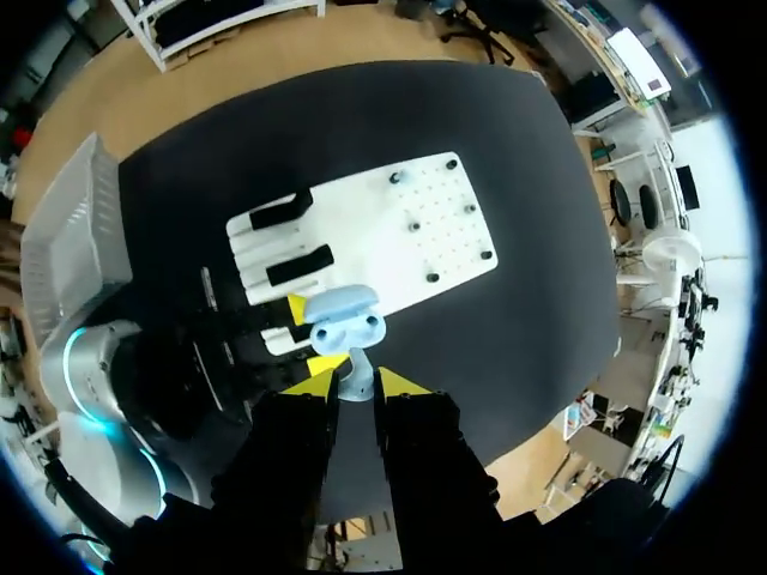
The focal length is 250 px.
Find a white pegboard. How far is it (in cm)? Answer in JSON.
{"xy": [403, 234], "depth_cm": 27.9}
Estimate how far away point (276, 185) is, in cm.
26.4
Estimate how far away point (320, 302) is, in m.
0.149
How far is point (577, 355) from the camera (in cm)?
33.6
